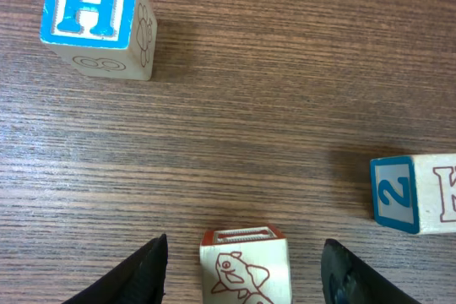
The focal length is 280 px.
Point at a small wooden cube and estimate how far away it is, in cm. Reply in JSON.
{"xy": [434, 198], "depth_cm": 9.8}
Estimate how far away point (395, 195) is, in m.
0.110
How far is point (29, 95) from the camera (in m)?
0.119
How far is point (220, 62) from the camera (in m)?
0.128
